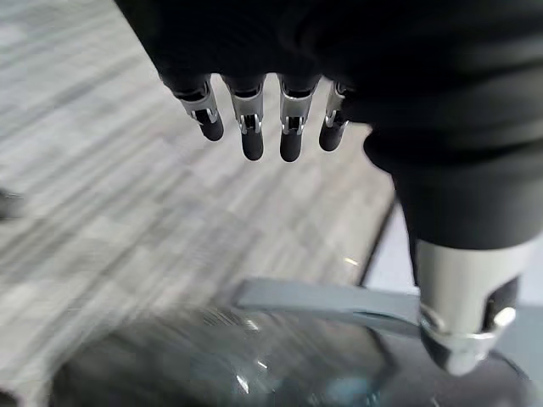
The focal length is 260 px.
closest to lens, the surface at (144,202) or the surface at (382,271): the surface at (144,202)
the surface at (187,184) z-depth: 70.0 cm
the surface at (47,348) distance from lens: 48.4 cm
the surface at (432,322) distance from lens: 8.1 cm
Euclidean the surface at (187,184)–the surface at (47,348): 43.7 cm
